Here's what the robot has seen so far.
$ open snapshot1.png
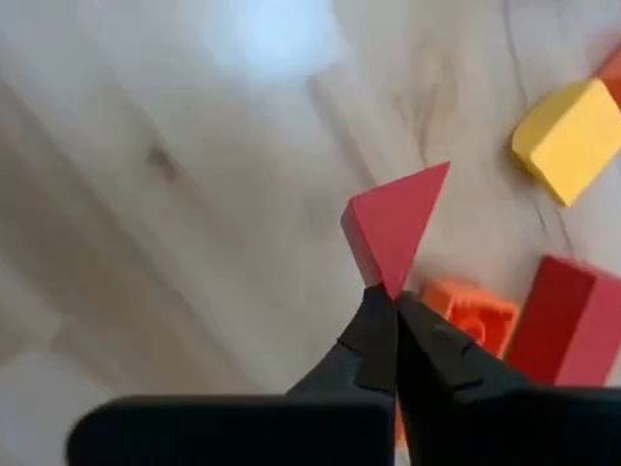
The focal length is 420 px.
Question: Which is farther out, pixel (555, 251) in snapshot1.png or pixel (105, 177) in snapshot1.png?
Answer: Pixel (555, 251) in snapshot1.png

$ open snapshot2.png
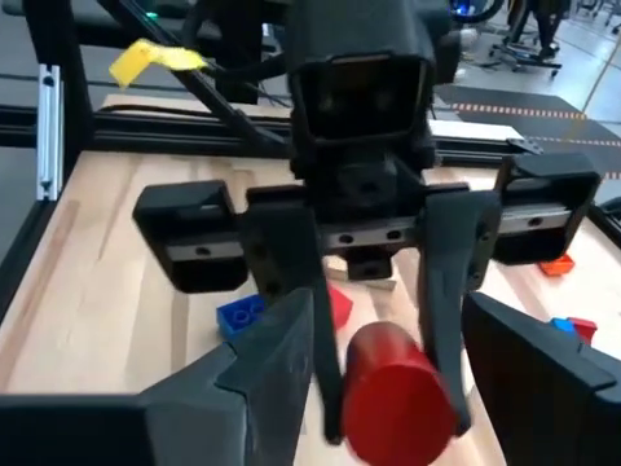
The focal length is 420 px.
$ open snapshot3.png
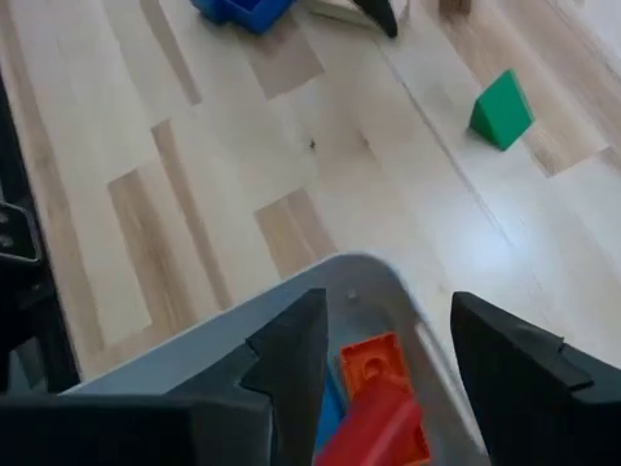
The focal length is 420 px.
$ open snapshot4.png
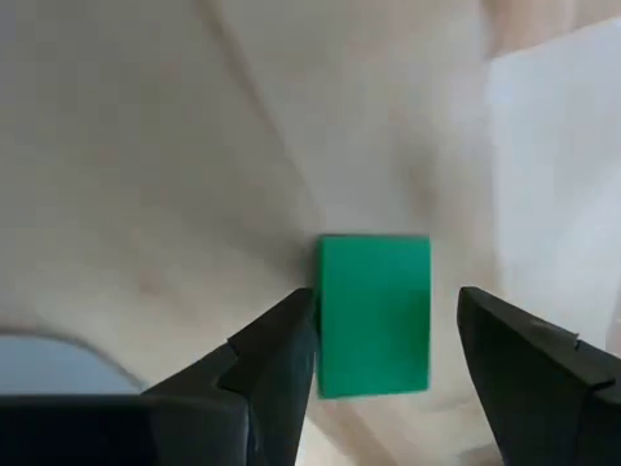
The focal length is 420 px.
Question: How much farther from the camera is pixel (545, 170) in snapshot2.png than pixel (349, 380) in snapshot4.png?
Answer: 4.1 cm

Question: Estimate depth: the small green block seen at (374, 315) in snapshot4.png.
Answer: Approx. 11.1 cm

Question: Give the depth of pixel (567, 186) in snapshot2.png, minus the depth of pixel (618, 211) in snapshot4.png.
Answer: 4.5 cm

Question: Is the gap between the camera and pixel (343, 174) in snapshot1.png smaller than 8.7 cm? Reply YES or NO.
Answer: NO

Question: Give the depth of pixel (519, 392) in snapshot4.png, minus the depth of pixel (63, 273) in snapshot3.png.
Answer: -23.3 cm

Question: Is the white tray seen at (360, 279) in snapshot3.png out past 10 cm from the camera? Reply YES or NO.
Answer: YES

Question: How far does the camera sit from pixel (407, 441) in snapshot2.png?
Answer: Approx. 10.8 cm

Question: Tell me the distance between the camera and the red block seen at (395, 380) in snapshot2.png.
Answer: Approx. 10.6 cm

